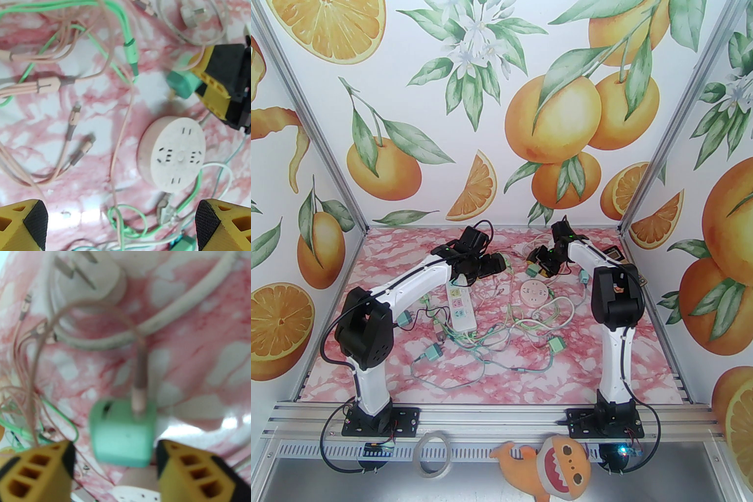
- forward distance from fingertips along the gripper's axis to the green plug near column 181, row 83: 17.9 cm
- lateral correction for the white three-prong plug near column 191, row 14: Right
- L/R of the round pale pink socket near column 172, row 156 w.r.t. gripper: Right
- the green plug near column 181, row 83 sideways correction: Right: 8.9 cm
